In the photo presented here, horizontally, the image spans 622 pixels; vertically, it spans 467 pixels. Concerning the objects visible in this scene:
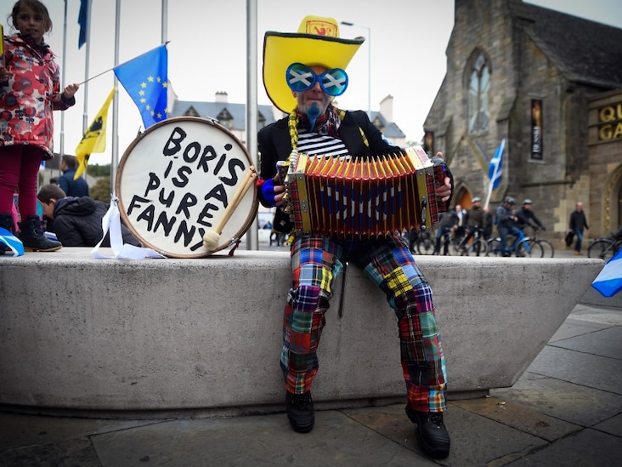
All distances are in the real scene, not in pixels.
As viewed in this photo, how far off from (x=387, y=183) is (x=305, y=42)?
3.22 ft

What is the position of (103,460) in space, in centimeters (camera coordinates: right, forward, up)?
(-88, 191, -96)

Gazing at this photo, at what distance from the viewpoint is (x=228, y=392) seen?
2373 mm

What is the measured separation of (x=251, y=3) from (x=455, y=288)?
12.1 feet

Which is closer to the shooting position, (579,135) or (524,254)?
(524,254)

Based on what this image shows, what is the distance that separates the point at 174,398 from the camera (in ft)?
7.65

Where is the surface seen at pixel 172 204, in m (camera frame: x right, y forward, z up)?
(-0.81, 2.62, 0.17)

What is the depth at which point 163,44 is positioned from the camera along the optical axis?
6007mm

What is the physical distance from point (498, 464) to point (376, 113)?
5599 cm

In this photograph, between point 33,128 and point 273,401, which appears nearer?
point 273,401

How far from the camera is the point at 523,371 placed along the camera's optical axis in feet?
9.02

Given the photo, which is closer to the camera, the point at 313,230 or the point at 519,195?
the point at 313,230

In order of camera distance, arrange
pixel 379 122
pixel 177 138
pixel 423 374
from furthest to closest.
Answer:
pixel 379 122 > pixel 177 138 > pixel 423 374

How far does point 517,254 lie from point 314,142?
41.5ft

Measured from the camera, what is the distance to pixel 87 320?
2.23 metres

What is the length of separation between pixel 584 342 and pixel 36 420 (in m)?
4.29

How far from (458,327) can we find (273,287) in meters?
1.08

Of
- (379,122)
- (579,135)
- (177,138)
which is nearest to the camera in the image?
(177,138)

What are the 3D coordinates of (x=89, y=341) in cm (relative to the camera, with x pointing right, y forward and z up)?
(-110, 224, -54)

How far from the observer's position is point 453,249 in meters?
20.3

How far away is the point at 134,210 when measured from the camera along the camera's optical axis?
2.59 metres

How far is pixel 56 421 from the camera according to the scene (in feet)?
7.48

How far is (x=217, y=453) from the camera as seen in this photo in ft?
6.55
